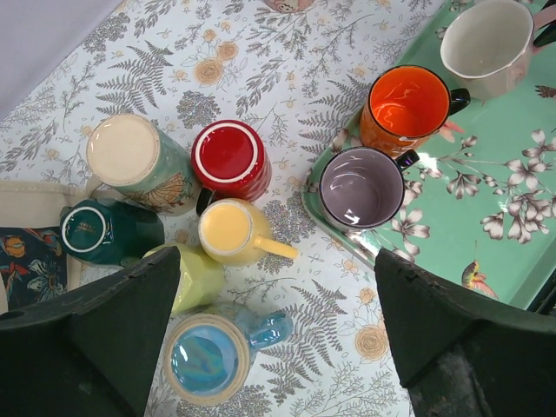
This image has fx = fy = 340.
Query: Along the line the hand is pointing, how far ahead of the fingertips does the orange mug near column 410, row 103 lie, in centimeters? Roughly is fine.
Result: 30 cm
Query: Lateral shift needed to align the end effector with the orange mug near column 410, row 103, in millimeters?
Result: right: 165 mm
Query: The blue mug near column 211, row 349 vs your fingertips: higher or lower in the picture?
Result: lower
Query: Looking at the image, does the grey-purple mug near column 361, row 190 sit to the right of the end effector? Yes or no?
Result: yes
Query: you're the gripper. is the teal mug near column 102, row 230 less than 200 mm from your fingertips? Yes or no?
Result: no
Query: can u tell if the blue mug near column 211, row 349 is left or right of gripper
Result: left
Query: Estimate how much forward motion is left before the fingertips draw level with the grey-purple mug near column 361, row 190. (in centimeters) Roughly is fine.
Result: 22 cm
